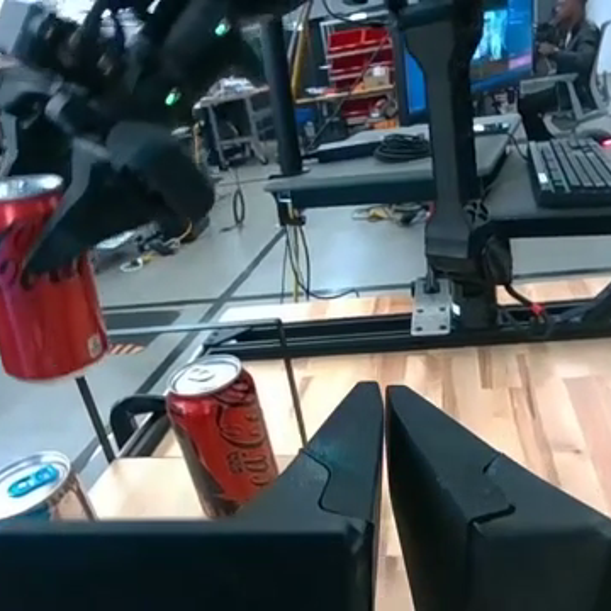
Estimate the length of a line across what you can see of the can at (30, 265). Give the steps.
True size ≈ 12.4 cm
Edges: (4, 178), (64, 375)
Size in pixels = sqrt((64 - 4)^2 + (375 - 178)^2) = 206 px
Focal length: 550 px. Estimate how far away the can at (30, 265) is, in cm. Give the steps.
Depth = focal length * true size / size in pixels = 550 * 12.4 / 206 = 33.1 cm
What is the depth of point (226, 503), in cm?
40.9
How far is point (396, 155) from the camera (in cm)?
112.2
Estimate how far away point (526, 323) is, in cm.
68.2
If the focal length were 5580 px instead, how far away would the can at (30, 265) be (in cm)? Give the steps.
Depth = focal length * true size / size in pixels = 5580 * 12.4 / 206 = 335.9 cm
